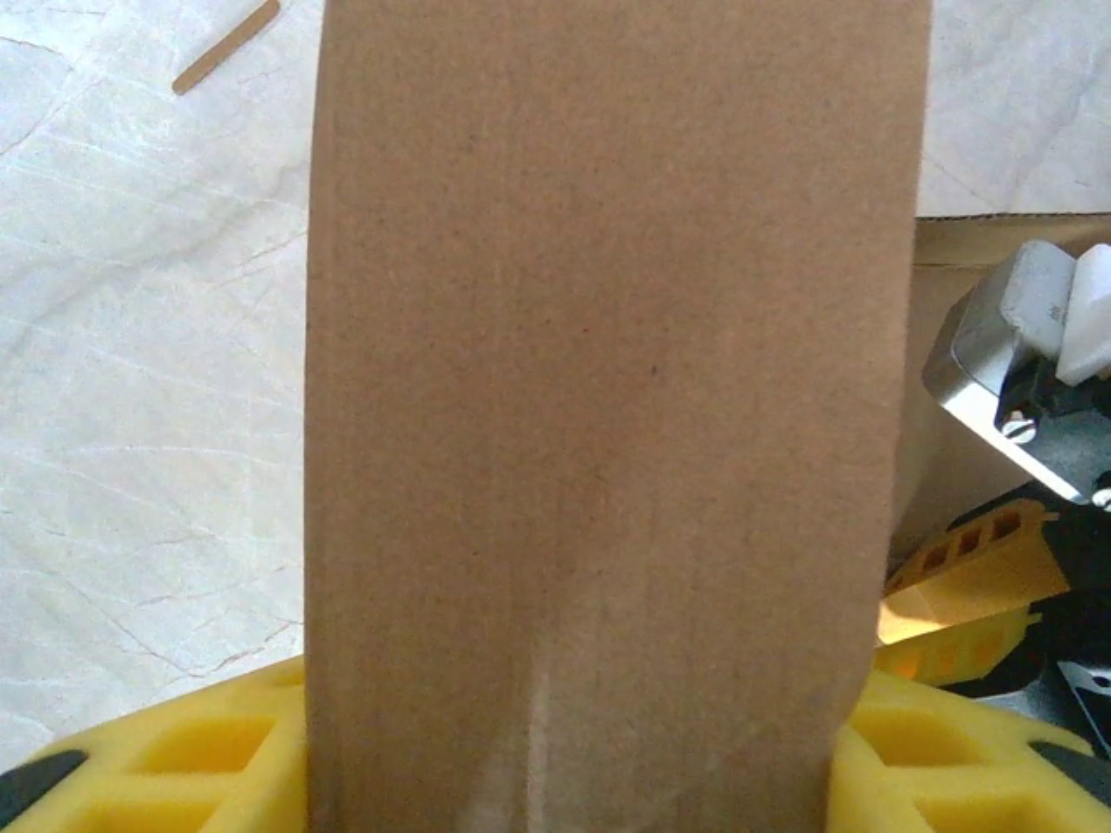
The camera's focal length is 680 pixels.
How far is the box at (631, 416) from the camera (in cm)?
5.6
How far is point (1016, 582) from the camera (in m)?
0.175
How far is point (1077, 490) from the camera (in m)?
0.123
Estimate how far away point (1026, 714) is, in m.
0.137
